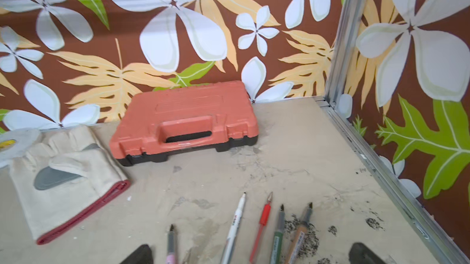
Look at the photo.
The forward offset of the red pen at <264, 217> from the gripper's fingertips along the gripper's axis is 14.9 cm.
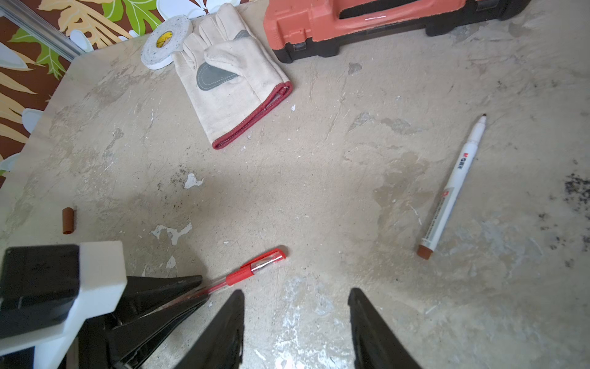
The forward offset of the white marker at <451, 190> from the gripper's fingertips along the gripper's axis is 8.9 cm.
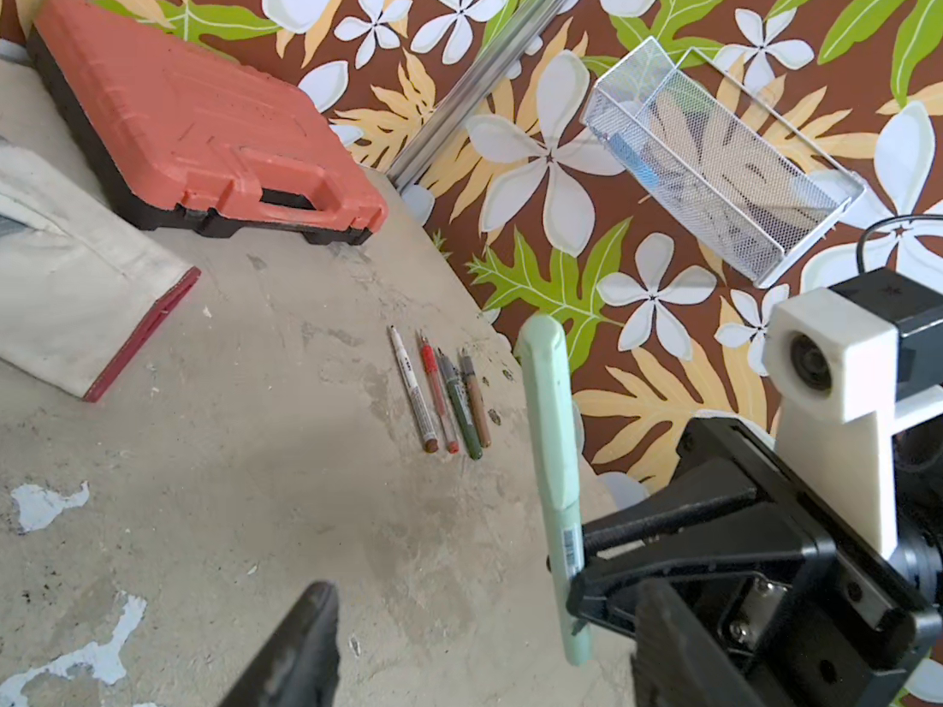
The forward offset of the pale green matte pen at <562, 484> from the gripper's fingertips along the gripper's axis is 6.6 cm.
